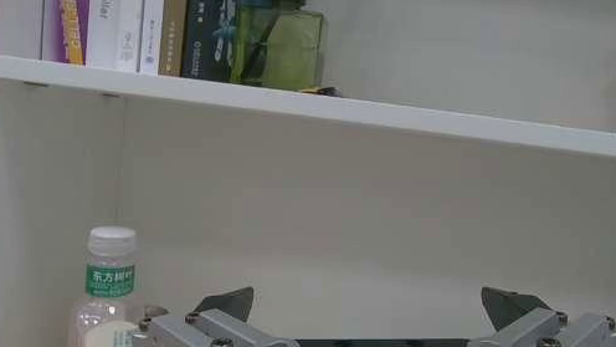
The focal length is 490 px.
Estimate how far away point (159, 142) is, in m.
0.65
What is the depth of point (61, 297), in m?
0.55
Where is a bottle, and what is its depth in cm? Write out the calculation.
Location: (280, 40)
Endpoints: (235, 31), (324, 38)
Size in the image = √((324 − 235)² + (38 − 31)²) = 89 px
True size ≈ 9.3 cm
Distance from the camera = focal length × true size / size in the image = 490 × 9.3 / 89 = 51.2 cm
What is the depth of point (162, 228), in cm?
65.7
